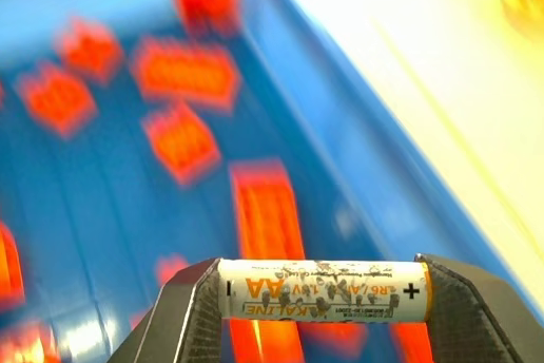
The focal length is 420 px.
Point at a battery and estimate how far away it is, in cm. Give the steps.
Pixel: (323, 290)
Endpoints: (220, 290), (430, 292)
Size in pixels = √((430 − 220)² + (292 − 290)²) = 210 px
Real size ≈ 4.6 cm
Depth = focal length × real size ÷ size in pixels = 420 × 4.6 ÷ 210 = 9.2 cm
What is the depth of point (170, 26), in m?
0.28
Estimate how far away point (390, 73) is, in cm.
28.2
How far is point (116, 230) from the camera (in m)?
0.22
